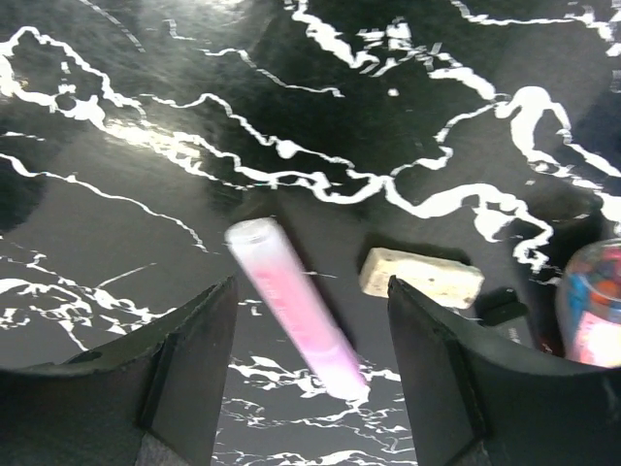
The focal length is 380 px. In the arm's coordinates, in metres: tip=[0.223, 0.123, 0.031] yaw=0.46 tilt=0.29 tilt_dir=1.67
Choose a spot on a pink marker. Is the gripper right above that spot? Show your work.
Pink marker: at (259, 245)
Going straight down, the gripper lands at: (303, 248)
Offset right in the picture ≈ -0.018 m
Offset up in the picture ≈ 0.012 m
Picture right, in the arm's axes = (cos(yaw), sin(yaw)) = (cos(0.46), sin(0.46)) = (0.896, 0.444)
Picture up, in the arm's axes = (-sin(yaw), cos(yaw)) = (-0.444, 0.896)
Move = offset right × picture right + offset up × picture up = -0.018 × (0.896, 0.444) + 0.012 × (-0.444, 0.896) = (-0.021, 0.003) m
New position = tip + move = (0.223, 0.123) + (-0.021, 0.003) = (0.202, 0.126) m
Length of the move = √((-0.021)² + 0.003²) = 0.021 m
Lined up (within 0.02 m)? 0.021 ≥ 0.02, so no
